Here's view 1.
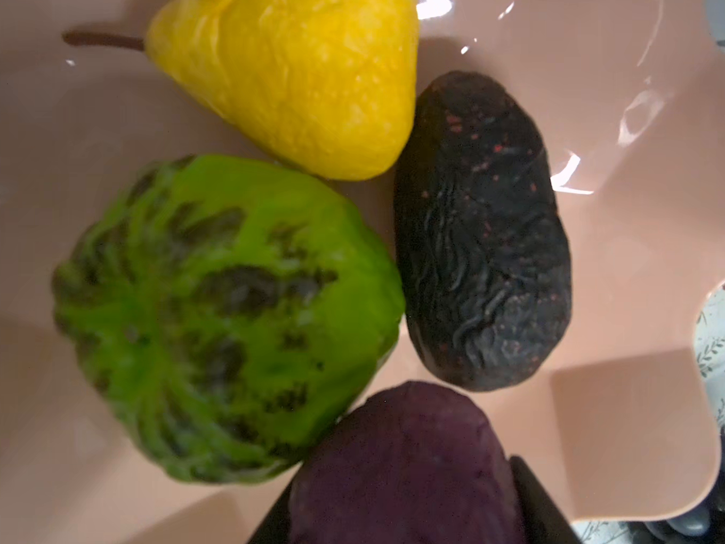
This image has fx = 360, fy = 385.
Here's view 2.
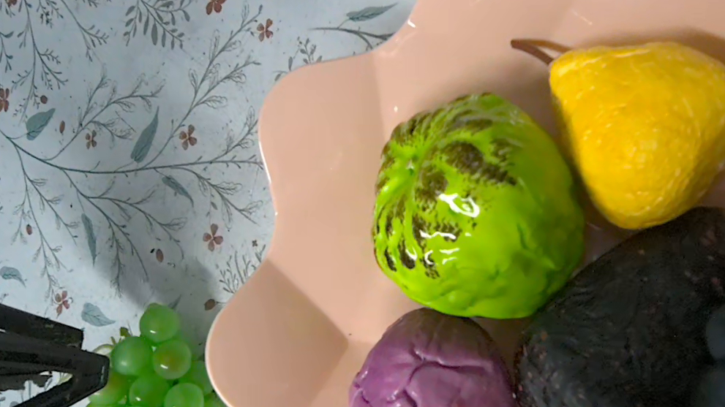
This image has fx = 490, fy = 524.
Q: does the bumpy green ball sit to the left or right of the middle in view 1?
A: Left.
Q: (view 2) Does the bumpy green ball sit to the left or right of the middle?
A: Right.
